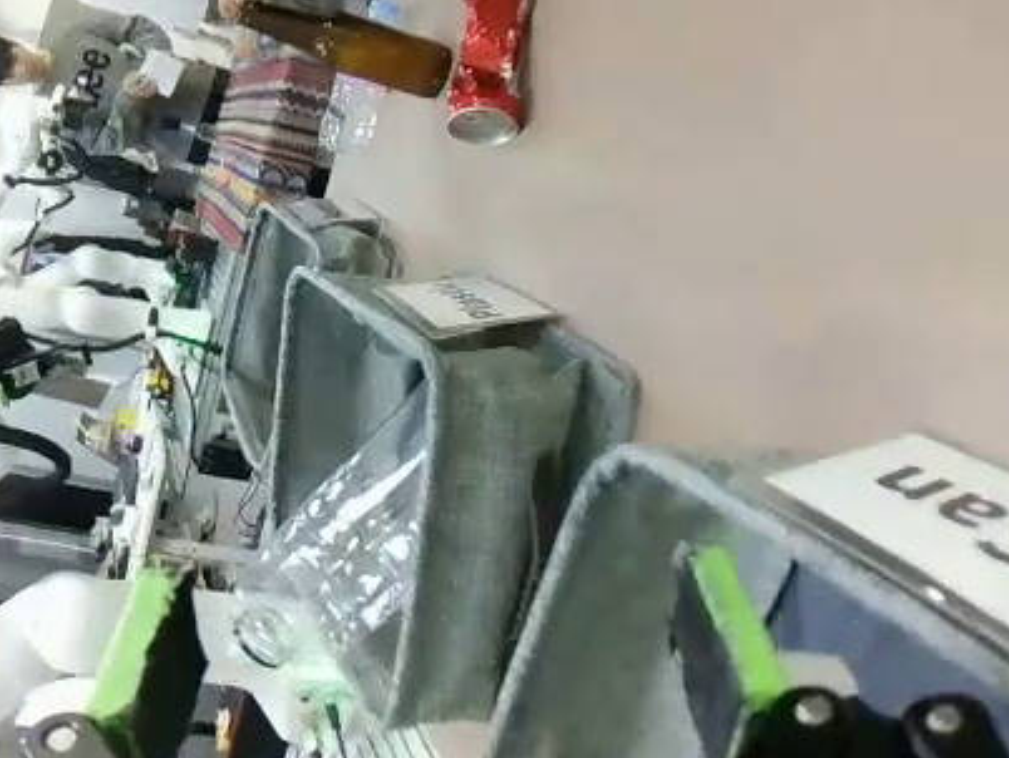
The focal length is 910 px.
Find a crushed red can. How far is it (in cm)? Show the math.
Pixel: (485, 86)
Opposite edges: (458, 57), (523, 63)
Size in the image = √((523 − 458)² + (63 − 57)²) = 65 px
Actual size ≈ 4.8 cm
Distance = focal length × actual size / size in the image = 910 × 4.8 / 65 = 67.2 cm
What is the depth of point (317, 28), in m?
0.749
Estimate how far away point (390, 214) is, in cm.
85.7
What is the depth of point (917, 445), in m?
0.276
